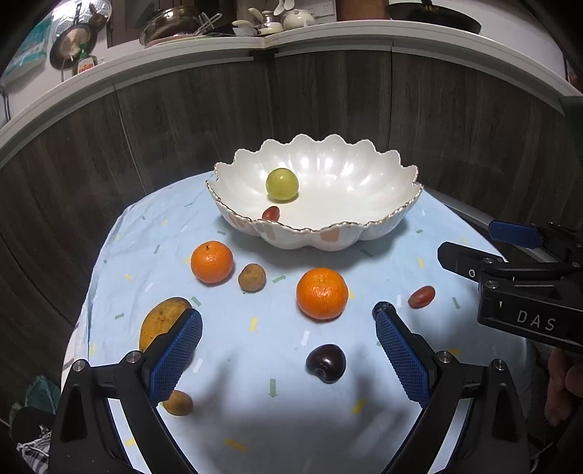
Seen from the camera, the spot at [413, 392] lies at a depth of 63 millimetres.
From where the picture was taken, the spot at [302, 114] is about 556 millimetres away.
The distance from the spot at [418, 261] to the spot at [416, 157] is 325 millimetres.
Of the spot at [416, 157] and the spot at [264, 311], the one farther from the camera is the spot at [416, 157].
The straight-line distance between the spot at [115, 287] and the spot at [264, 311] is 202 millimetres.
